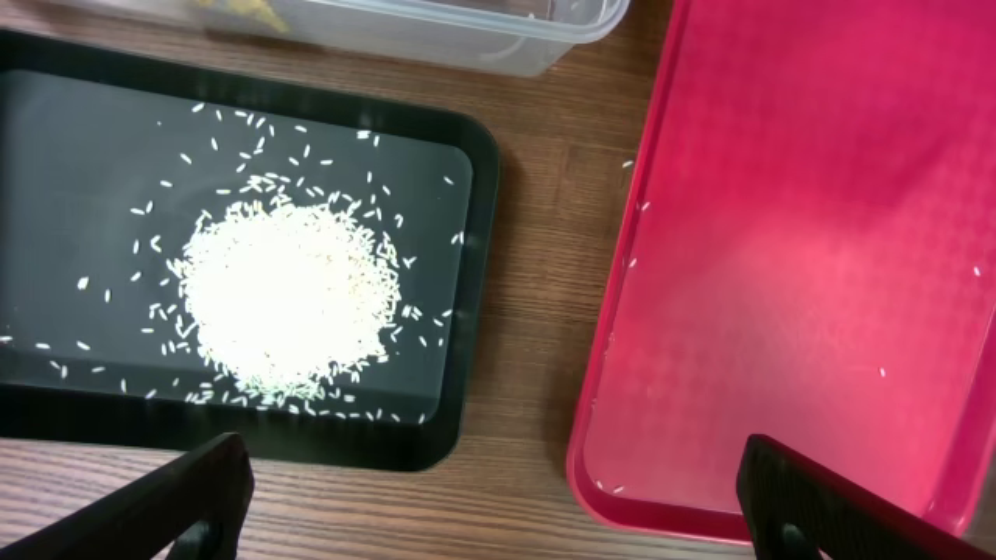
### Tell me how far the end effector's fingertips are from the red tray at (800,294). Measure in cm.
30.6

### Tell me how far the end effector's fingertips are from the black tray at (73,411). Measure in cm.
28.9

